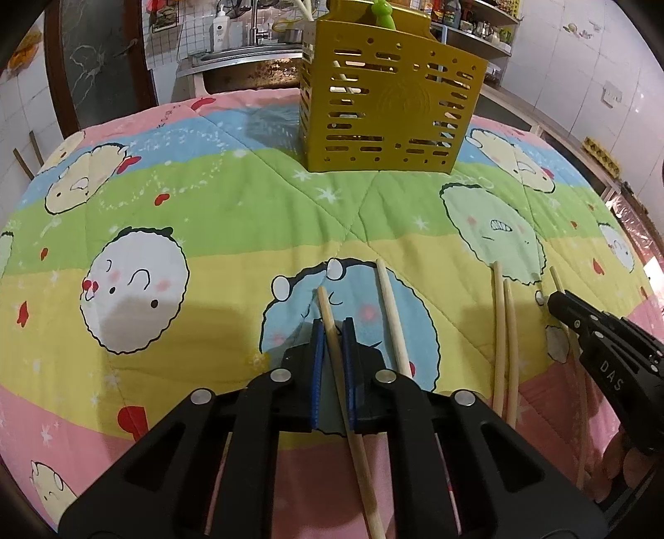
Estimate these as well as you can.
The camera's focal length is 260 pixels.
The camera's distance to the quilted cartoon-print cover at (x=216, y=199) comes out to 17 centimeters.
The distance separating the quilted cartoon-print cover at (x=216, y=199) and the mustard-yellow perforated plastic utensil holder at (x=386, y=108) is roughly 15 centimeters.
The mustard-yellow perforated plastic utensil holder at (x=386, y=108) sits 17 centimeters from the camera.
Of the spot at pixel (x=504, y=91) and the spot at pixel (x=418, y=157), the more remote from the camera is the spot at pixel (x=504, y=91).
